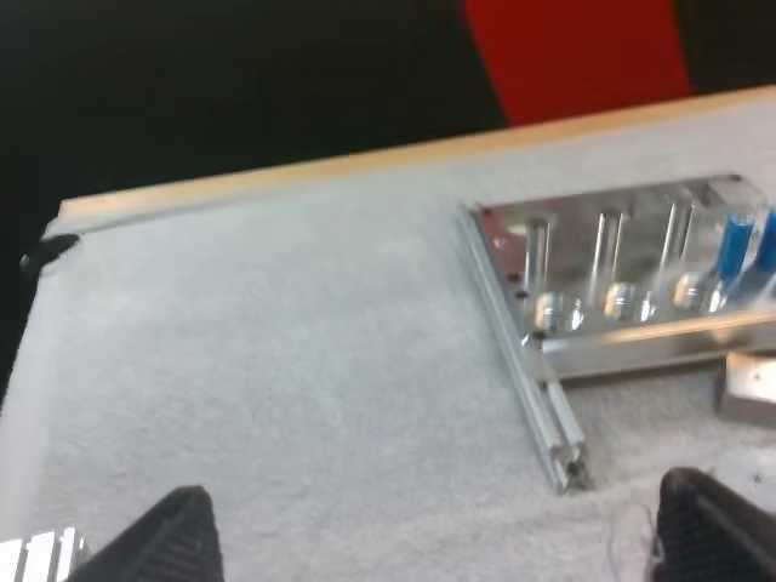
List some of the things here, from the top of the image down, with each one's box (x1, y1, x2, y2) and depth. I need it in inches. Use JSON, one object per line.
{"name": "silver metal tray", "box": [461, 175, 776, 491], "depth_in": 21.8}
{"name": "blue cylinder", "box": [715, 213, 754, 283], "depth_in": 20.7}
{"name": "silver metal block", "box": [719, 353, 776, 427], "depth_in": 19.6}
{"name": "silver metal block", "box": [0, 527, 89, 582], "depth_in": 17.7}

